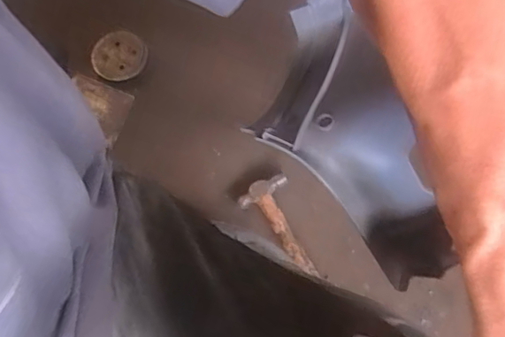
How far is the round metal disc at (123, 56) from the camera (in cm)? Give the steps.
Opposite edges: (90, 54), (148, 54)
Real size ~ 8.8 cm
Size in pixels = 148 - 90 = 58 px
Focal length ~ 490 px
Distance = focal length * real size / size in pixels = 490 * 8.8 / 58 = 74.3 cm
